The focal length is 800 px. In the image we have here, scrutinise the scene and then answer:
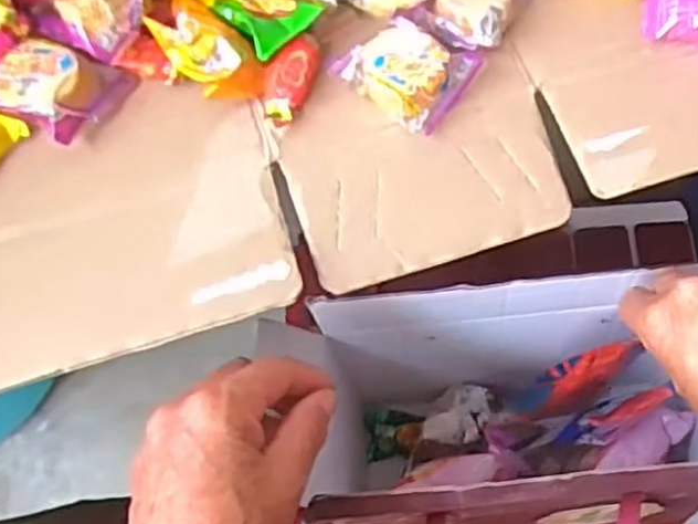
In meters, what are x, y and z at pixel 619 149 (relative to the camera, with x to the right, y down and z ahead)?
(0.141, -0.059, 0.403)

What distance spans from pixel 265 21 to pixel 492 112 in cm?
12.2

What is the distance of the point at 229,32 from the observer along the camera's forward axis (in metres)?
0.419

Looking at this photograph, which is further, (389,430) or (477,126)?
(389,430)

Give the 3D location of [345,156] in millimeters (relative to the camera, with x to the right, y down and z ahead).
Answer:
(1, -53, 417)

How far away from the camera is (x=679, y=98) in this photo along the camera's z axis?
1.338ft

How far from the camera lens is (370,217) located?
41.0 cm

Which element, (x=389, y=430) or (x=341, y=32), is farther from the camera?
(x=389, y=430)

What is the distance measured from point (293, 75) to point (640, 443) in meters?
0.342

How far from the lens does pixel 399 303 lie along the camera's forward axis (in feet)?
1.706

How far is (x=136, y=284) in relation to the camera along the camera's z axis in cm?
39.9

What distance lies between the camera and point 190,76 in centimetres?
42.8

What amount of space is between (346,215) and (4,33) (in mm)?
182

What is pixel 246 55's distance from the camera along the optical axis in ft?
1.379

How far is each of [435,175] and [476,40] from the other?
7.4 cm

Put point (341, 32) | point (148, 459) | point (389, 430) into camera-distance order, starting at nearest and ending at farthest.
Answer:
point (148, 459), point (341, 32), point (389, 430)

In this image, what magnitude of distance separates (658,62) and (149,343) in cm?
29.6

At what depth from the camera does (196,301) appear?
15.41 inches

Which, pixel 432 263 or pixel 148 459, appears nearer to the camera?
pixel 148 459

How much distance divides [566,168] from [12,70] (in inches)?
10.76

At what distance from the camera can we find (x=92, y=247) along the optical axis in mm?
409

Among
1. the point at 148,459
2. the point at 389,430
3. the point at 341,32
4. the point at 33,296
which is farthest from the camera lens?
the point at 389,430

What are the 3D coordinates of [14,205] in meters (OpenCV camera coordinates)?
(-0.154, -0.025, 0.419)
